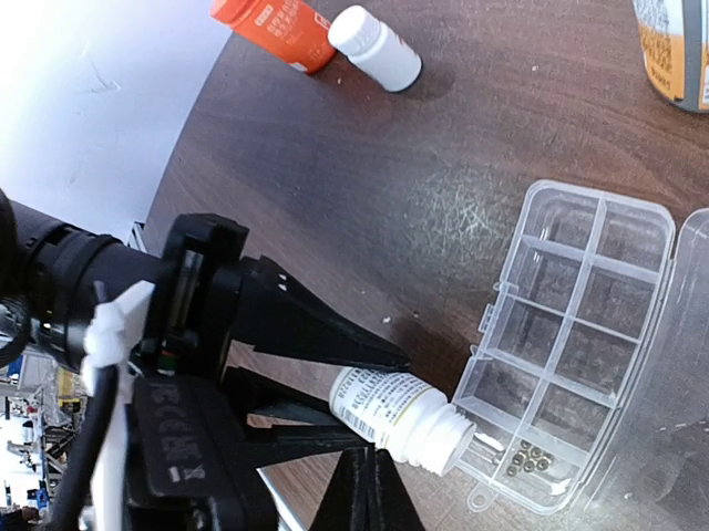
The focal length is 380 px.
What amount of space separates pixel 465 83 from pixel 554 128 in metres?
0.066

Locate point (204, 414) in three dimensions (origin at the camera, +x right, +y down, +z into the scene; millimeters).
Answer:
(-32, 31, 68)

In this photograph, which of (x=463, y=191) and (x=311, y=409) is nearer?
(x=311, y=409)

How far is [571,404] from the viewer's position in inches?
5.14

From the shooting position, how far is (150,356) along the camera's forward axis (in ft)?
0.350

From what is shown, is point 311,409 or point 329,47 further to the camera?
point 329,47

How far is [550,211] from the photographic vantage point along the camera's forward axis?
153mm

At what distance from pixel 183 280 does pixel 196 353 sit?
0.024m

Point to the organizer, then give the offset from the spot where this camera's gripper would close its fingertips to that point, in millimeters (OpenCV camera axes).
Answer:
[604, 238], offset (101, -65, 43)

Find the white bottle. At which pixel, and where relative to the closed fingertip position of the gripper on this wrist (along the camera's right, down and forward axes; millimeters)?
(393, 409), offset (11, 0, 40)

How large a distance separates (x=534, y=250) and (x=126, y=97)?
628 mm

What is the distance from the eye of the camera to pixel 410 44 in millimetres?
235

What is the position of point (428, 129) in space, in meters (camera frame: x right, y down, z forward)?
(0.040, -0.079, 0.211)

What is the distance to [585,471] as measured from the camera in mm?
119

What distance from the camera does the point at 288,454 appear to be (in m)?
0.132

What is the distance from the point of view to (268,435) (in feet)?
0.428

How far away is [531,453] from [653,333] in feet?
0.234

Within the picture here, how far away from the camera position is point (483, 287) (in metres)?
0.170
